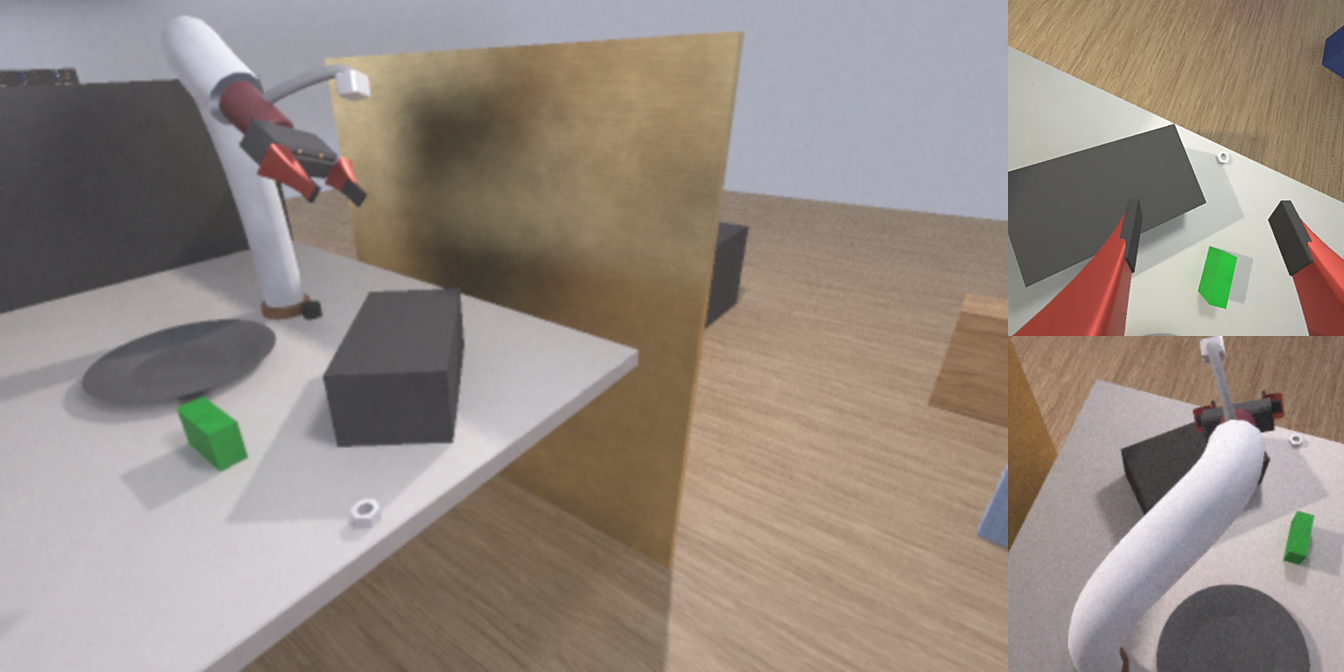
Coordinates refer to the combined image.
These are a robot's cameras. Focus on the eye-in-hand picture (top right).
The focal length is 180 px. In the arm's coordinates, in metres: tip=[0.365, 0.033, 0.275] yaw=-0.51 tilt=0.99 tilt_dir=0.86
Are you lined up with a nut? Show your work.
Nut: pixel (1220, 159)
Spot straight below the gripper: (1153, 204)
Offset right in the image: about 0.162 m
Offset up in the image: about 0.098 m
Image right, in the arm's axes = (cos(yaw), sin(yaw)) = (cos(-0.51), sin(-0.51)) = (0.873, -0.488)
Image up, in the arm's axes = (-sin(yaw), cos(yaw)) = (0.488, 0.873)
Move = offset right * image right + offset up * image up = 0.162 * (0.873, -0.488) + 0.098 * (0.488, 0.873) = (0.189, 0.006) m
New position = tip + move = (0.365, 0.033) + (0.189, 0.006) = (0.554, 0.039) m
Distance to move = sqrt(0.189^2 + 0.006^2) = 0.189 m
Lined up (within 0.02 m)? 0.189 >= 0.02, so no
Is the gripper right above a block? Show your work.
Block: pixel (1217, 277)
Spot straight below the gripper: (1153, 204)
Offset right in the image: about 0.125 m
Offset up in the image: about -0.128 m
Image right, in the arm's axes = (cos(yaw), sin(yaw)) = (cos(-0.51), sin(-0.51)) = (0.873, -0.488)
Image up, in the arm's axes = (-sin(yaw), cos(yaw)) = (0.488, 0.873)
Move = offset right * image right + offset up * image up = 0.125 * (0.873, -0.488) + (-0.128) * (0.488, 0.873) = (0.047, -0.173) m
New position = tip + move = (0.365, 0.033) + (0.047, -0.173) = (0.412, -0.140) m
Distance to move = sqrt(0.047^2 + (-0.173)^2) = 0.179 m
Lined up (within 0.02 m)? 0.179 >= 0.02, so no
